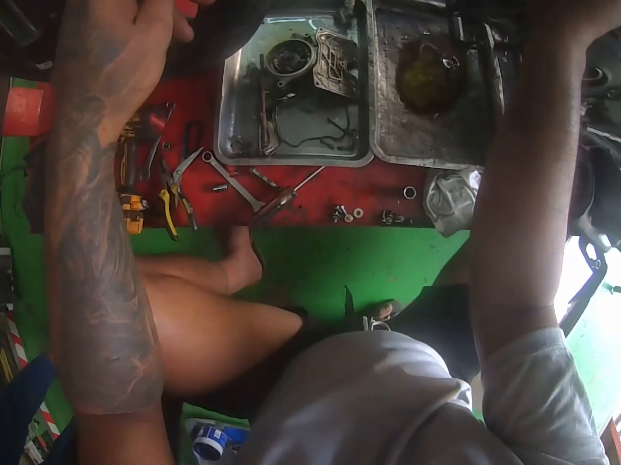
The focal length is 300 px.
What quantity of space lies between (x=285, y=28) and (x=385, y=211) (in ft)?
1.450

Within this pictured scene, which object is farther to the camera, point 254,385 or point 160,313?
point 254,385

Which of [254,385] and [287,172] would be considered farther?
[287,172]

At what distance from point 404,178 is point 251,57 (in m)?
0.393

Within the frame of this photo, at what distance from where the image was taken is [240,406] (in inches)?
12.81

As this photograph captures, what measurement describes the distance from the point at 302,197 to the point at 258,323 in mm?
275

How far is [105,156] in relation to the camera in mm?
134

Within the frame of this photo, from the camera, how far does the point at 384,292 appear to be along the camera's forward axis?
0.726m

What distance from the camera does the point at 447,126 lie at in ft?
1.728

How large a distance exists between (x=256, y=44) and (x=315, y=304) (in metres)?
0.647

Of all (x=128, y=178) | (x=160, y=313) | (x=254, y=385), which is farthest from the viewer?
(x=128, y=178)

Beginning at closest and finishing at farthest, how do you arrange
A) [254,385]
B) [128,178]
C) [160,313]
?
1. [160,313]
2. [254,385]
3. [128,178]

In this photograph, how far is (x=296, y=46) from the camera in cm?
46.9

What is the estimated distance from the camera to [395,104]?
1.726ft

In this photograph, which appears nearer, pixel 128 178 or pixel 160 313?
pixel 160 313

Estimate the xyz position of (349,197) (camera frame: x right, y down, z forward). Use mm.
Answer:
(76, -69, 563)

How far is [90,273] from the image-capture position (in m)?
0.143

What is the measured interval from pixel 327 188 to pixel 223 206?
0.205 m

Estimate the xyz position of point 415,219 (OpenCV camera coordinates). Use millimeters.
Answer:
(206, -27, 557)

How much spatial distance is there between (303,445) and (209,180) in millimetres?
497

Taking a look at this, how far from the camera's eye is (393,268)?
72.1 centimetres

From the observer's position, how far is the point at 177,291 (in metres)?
0.288

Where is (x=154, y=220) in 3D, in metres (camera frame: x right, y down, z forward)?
(-0.338, -0.031, 0.576)
